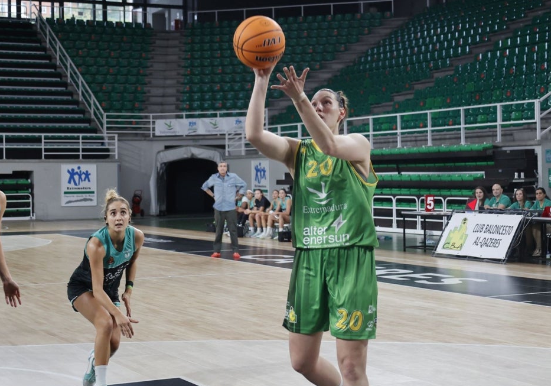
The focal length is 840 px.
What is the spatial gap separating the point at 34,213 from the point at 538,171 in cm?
1655

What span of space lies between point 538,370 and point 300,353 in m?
2.91

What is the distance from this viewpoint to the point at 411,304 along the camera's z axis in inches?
381

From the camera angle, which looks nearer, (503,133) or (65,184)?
(503,133)

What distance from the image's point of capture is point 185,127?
29082 millimetres

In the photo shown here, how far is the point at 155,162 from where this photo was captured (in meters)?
29.4

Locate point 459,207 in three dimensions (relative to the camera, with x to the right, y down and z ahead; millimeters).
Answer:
(4056, 326, 18477)

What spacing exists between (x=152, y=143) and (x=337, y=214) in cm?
2625

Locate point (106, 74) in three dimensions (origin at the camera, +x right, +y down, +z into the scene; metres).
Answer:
(-6.48, -4.53, 32.35)

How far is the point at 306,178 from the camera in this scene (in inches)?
164

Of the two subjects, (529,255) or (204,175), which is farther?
(204,175)

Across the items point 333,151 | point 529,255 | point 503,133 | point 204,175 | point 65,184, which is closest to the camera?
point 333,151

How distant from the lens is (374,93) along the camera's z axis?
27.6 metres

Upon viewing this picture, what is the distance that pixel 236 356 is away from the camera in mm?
7022

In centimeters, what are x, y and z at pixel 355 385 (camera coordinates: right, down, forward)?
(37, 90, 392)

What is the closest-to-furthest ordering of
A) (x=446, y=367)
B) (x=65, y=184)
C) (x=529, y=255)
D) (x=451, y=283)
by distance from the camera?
(x=446, y=367) → (x=451, y=283) → (x=529, y=255) → (x=65, y=184)

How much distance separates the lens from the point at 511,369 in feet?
20.8

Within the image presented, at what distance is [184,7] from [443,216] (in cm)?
2433

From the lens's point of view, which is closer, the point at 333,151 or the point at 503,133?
the point at 333,151

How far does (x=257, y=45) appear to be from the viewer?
402 cm

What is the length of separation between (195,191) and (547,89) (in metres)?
16.0

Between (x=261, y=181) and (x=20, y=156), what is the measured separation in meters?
8.40

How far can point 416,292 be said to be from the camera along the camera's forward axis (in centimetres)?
1068
